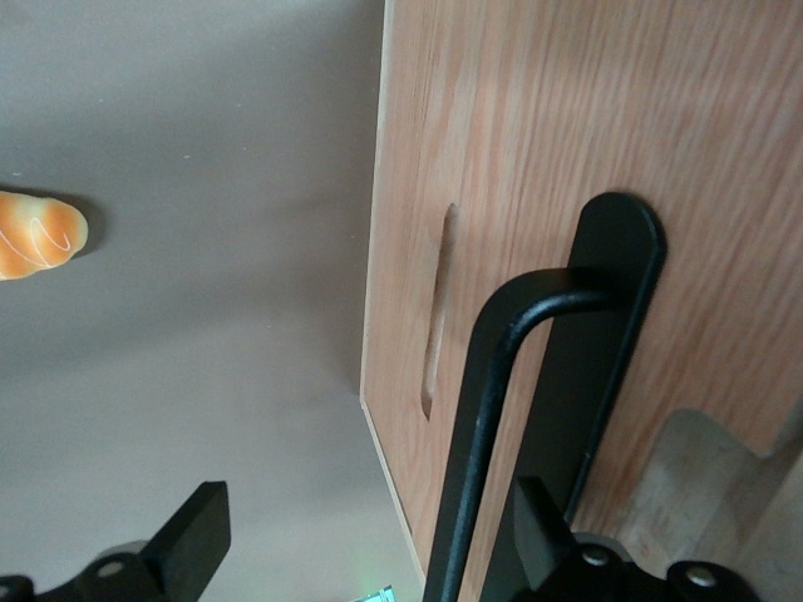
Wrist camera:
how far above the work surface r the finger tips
9 inches
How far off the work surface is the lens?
14 inches
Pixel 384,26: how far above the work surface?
0 inches
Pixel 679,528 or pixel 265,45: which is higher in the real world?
Pixel 679,528
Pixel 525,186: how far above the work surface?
8 inches
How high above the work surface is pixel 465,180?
6 inches
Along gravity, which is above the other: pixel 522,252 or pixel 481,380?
Pixel 481,380
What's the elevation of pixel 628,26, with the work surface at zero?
9 inches
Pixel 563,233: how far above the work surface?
9 inches
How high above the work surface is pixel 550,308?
11 inches
